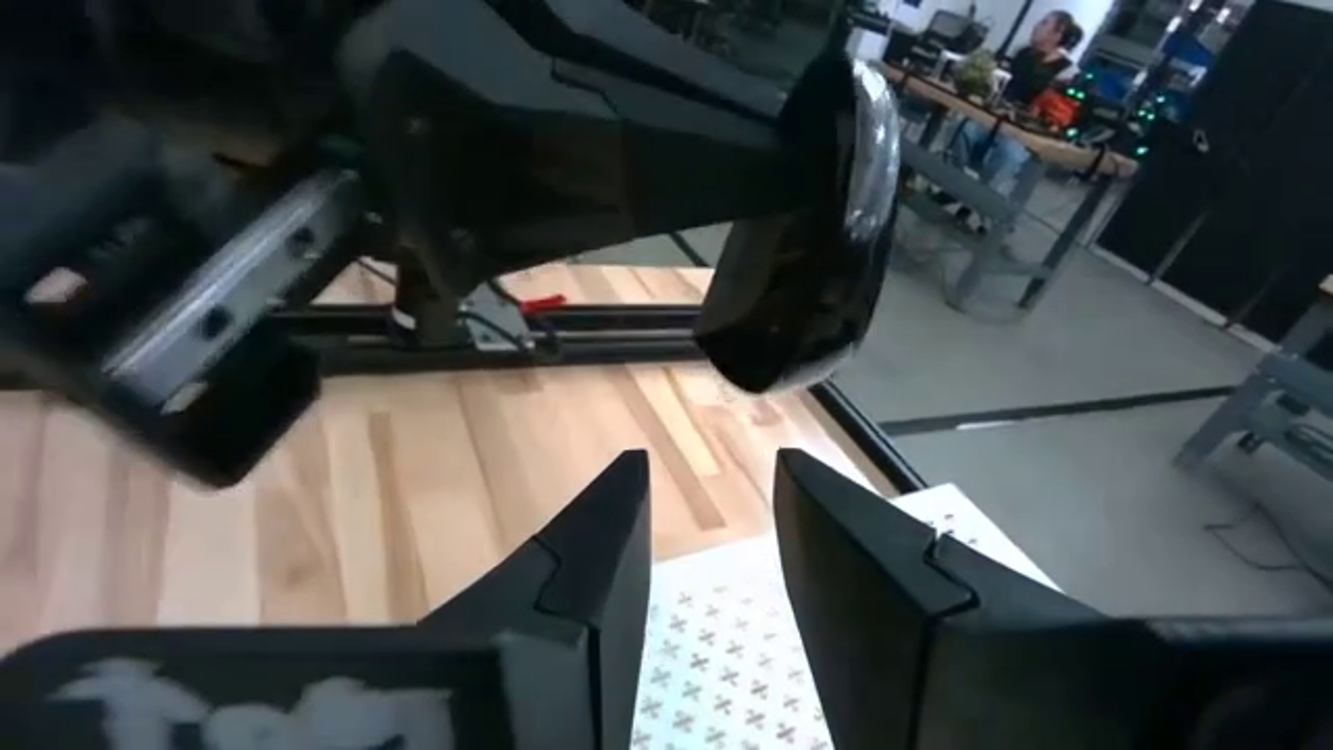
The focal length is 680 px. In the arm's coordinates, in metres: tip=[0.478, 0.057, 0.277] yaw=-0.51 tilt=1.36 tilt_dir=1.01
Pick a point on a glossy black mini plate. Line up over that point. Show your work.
Glossy black mini plate: pixel (819, 230)
Spot straight below the gripper: below the picture
Error right in the picture ≈ 0.011 m
Error up in the picture ≈ 0.037 m
Picture right, in the arm's axes = (cos(yaw), sin(yaw)) = (cos(-0.51), sin(-0.51)) = (0.873, -0.488)
Picture up, in the arm's axes = (-sin(yaw), cos(yaw)) = (0.488, 0.873)
Move = error right * picture right + error up * picture up = 0.011 * (0.873, -0.488) + 0.037 * (0.488, 0.873) = (0.028, 0.027) m
Target = tip + move = (0.478, 0.057) + (0.028, 0.027) = (0.506, 0.084) m
Length of the move = sqrt(0.028^2 + 0.027^2) = 0.039 m
Already lined up (within 0.02 m)? 0.039 >= 0.02, so no
